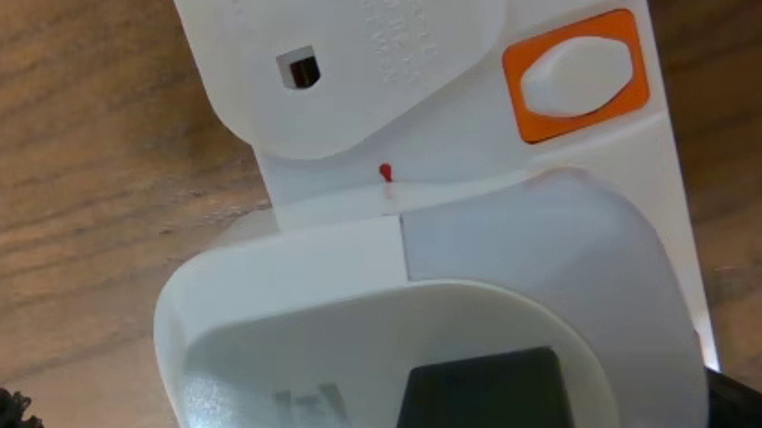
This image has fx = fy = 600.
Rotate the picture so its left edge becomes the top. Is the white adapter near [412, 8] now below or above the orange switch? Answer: above
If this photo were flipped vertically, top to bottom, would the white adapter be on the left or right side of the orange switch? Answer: left
